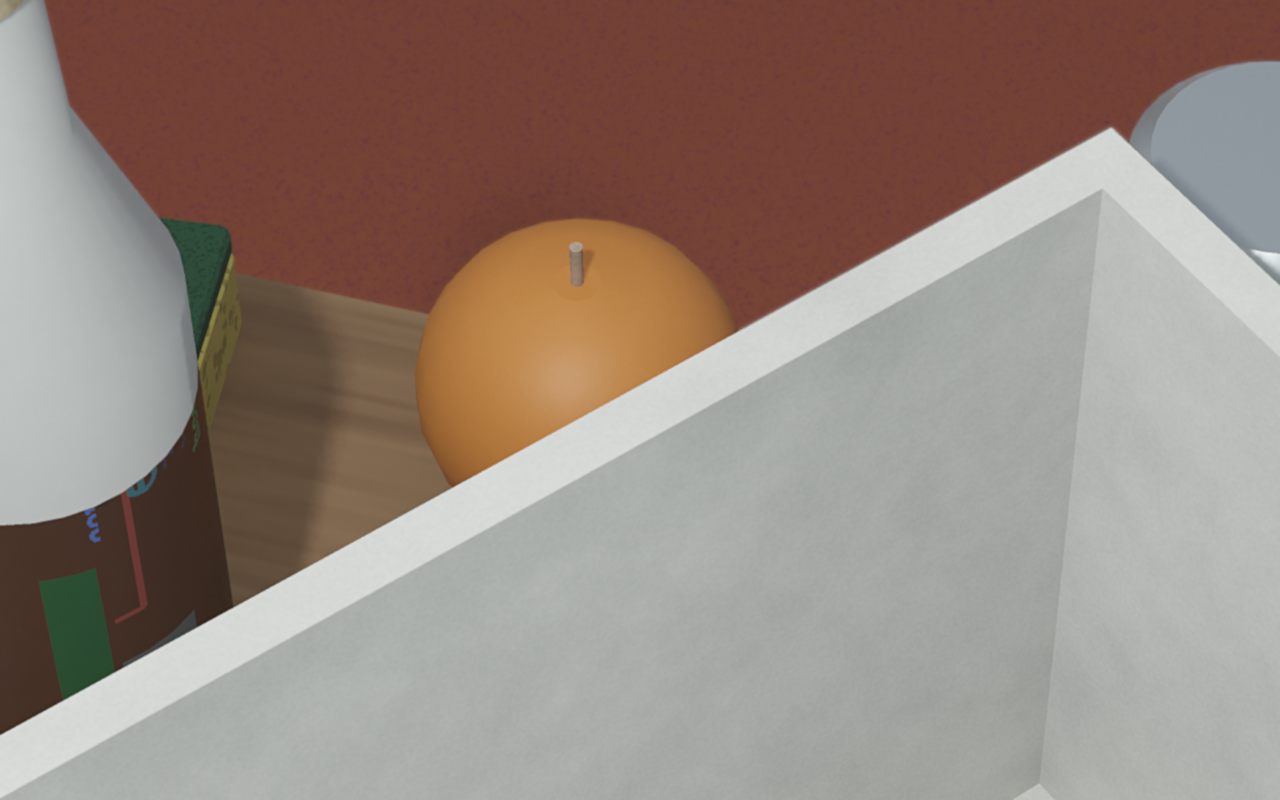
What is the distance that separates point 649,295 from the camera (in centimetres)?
80.5

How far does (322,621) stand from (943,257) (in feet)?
0.384

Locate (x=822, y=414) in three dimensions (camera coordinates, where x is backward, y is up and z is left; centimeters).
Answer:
(-66.4, -0.2, -2.9)

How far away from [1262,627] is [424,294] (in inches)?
45.77

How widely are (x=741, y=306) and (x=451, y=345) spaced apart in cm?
102.5

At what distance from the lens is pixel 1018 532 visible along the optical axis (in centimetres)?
72.8

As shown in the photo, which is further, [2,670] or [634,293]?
[634,293]

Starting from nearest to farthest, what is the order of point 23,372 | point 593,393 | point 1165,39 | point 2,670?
1. point 23,372
2. point 2,670
3. point 593,393
4. point 1165,39

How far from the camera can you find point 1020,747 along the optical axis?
2.572 ft

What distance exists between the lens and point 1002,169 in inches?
73.96

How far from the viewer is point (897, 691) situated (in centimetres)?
74.0

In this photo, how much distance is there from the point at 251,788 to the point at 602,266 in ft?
0.650

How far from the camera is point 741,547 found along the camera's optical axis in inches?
26.61

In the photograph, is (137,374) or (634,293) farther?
(634,293)

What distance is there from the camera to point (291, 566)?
0.838m

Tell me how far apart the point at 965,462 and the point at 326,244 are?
117.3cm

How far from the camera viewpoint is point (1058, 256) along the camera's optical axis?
26.60 inches

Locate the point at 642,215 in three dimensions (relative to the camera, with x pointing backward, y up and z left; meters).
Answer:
(-1.864, 0.081, -0.001)

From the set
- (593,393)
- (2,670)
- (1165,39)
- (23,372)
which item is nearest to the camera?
(23,372)

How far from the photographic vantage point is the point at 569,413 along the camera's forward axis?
796 mm

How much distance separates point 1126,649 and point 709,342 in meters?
0.113

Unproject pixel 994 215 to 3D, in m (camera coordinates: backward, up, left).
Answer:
(-0.667, 0.029, -0.056)
